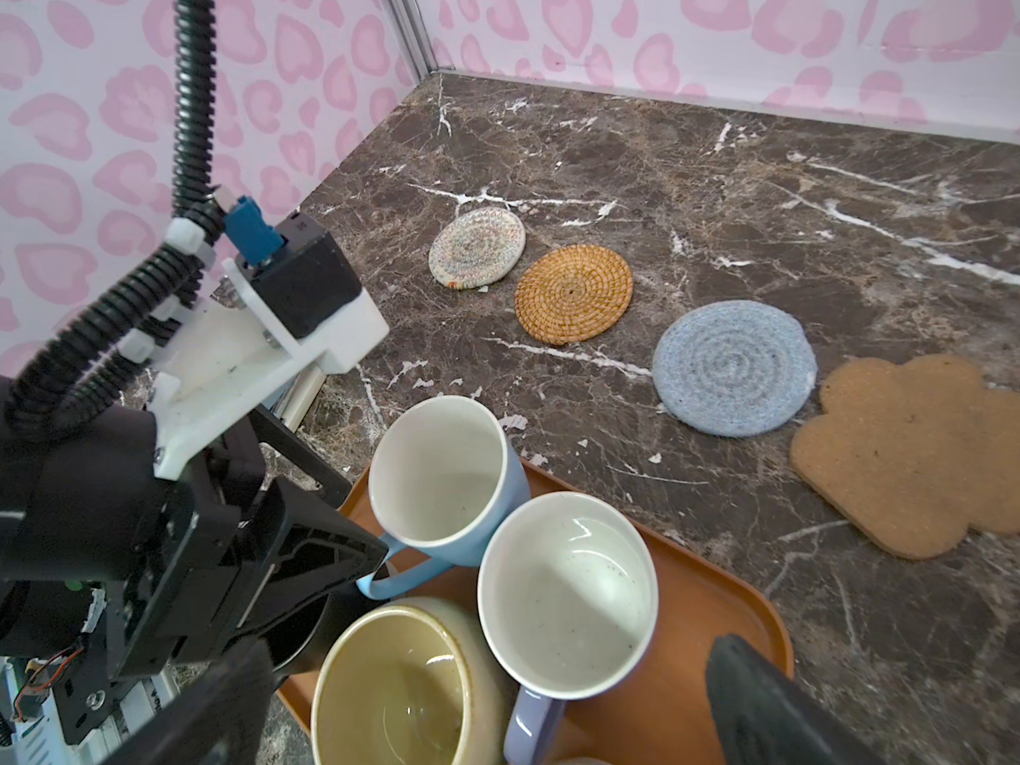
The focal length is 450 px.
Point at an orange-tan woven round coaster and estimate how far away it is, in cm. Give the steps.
Location: (577, 287)
Edge pixels: (515, 304), (633, 282)
Span in pixels = √((633 - 515)² + (304 - 282)²) = 120 px
Physical span ≈ 10.5 cm
Distance = focal length × physical span / span in pixels = 450 × 10.5 / 120 = 39.4 cm
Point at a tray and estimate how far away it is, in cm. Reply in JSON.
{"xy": [644, 726], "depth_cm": 25.1}
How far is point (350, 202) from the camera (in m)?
0.610
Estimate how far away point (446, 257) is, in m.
0.483
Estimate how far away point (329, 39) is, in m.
0.651
